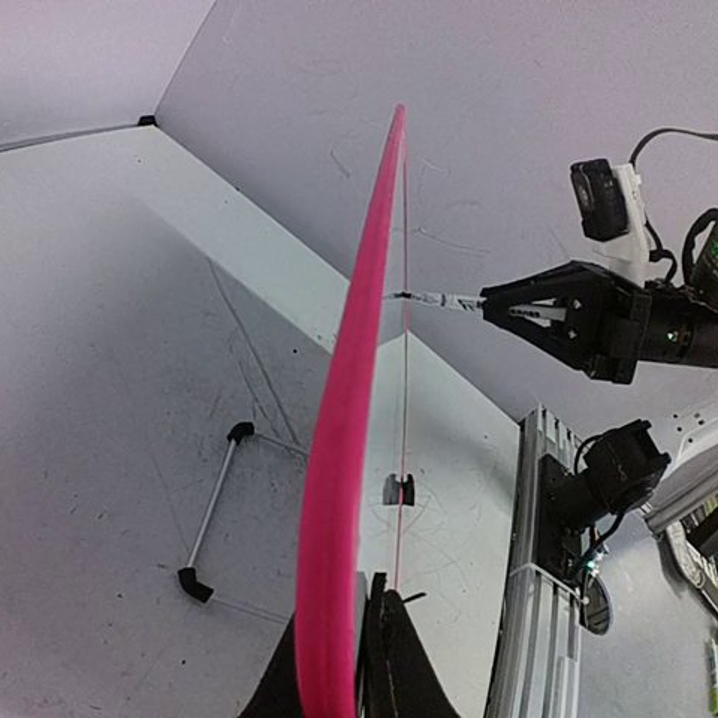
Tell me the sideways offset of the pink strip at (337, 462) relative to the end effector. [cm] Leave out the unit. Count right as positive.
-0.2
Determine, in the wrist camera frame, whether the TCP must shift up or down to point straight at the pink strip at (337, 462).
up
